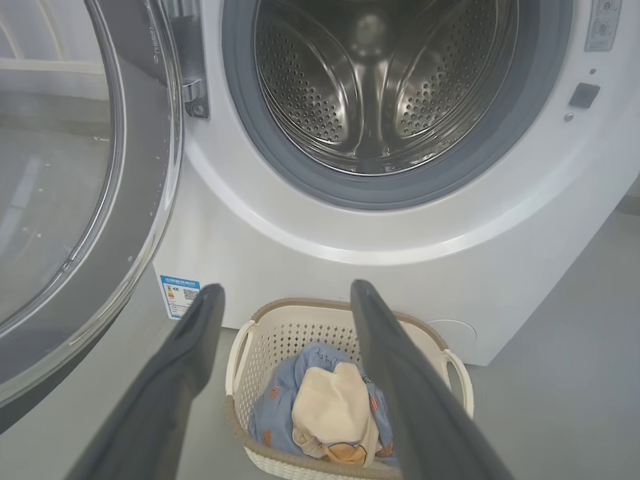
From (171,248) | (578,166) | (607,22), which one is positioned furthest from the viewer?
(171,248)

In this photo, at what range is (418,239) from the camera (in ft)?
1.45

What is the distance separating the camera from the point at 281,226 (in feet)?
1.43

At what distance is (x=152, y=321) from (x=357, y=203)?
1.449ft

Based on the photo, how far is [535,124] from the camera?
342mm

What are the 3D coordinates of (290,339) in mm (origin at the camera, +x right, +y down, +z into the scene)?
(-48, 159, 524)

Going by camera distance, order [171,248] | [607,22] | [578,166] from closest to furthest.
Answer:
[607,22] < [578,166] < [171,248]

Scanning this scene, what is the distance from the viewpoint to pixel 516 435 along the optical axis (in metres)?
0.51

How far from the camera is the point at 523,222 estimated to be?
0.40m

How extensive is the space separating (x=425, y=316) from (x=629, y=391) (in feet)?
1.39

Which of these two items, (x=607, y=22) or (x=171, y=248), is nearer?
(x=607, y=22)

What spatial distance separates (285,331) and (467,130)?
0.37 meters

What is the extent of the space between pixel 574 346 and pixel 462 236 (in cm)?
44.9

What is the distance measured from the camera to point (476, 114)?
14.31 inches

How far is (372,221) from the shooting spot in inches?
16.95

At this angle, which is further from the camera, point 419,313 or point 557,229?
point 419,313

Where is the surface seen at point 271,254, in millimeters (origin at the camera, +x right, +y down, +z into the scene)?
(-68, 20, 452)

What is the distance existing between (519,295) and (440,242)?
14.7cm

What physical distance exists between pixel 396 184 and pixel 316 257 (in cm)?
14.2

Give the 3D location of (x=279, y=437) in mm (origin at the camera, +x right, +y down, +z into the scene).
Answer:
(-53, 257, 426)

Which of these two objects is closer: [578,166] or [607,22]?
[607,22]

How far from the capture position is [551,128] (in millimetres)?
342

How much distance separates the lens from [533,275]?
447mm
